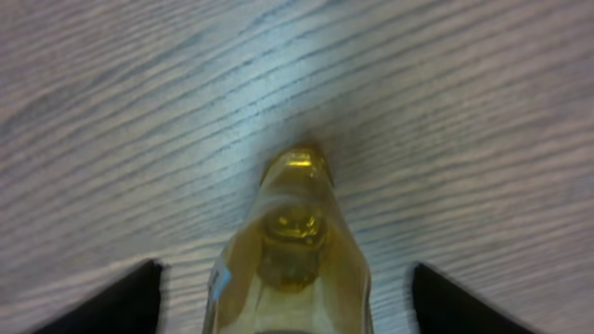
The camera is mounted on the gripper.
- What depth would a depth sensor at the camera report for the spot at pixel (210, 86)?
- approximately 18.6 centimetres
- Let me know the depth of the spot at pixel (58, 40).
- approximately 18.2 centimetres
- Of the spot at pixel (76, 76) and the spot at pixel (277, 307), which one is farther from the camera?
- the spot at pixel (76, 76)
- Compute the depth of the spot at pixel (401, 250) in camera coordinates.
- approximately 20.4 centimetres
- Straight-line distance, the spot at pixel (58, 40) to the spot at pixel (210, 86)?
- approximately 9.6 centimetres
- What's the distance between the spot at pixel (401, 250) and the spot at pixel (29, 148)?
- approximately 25.6 centimetres
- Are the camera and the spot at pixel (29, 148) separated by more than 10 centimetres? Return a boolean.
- true
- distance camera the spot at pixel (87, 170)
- approximately 19.7 centimetres
